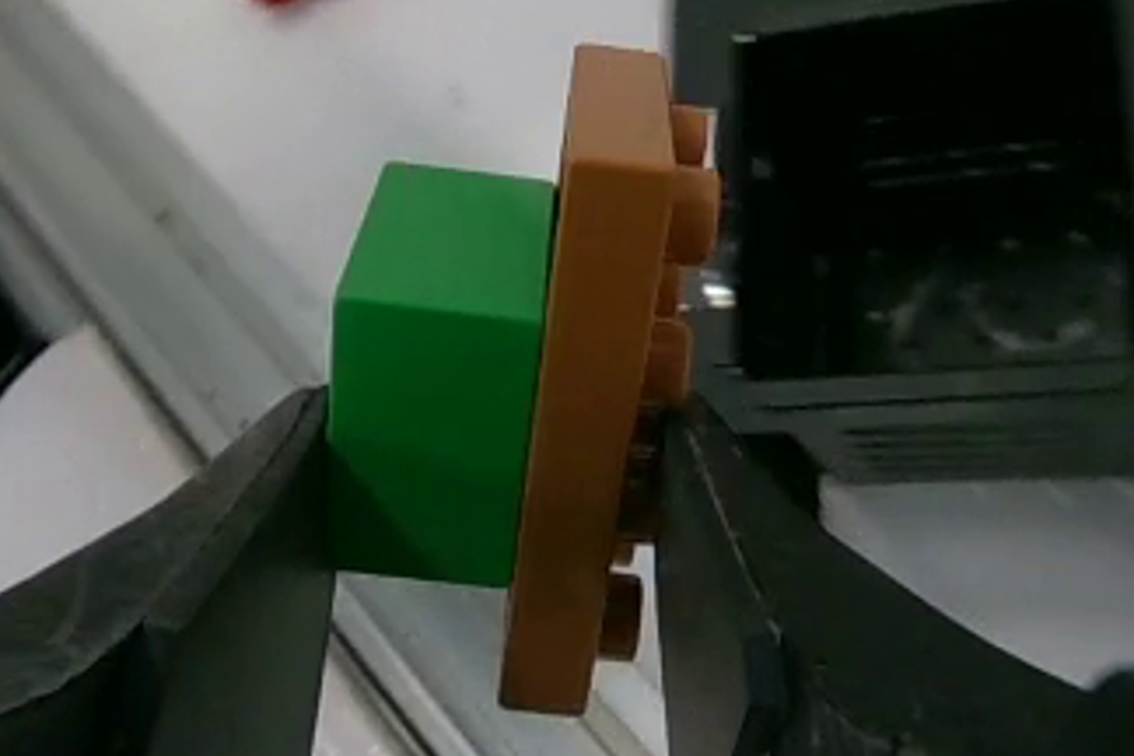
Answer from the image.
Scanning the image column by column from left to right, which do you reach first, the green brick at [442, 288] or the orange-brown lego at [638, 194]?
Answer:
the green brick
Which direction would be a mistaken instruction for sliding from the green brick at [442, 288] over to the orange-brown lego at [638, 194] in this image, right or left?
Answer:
left
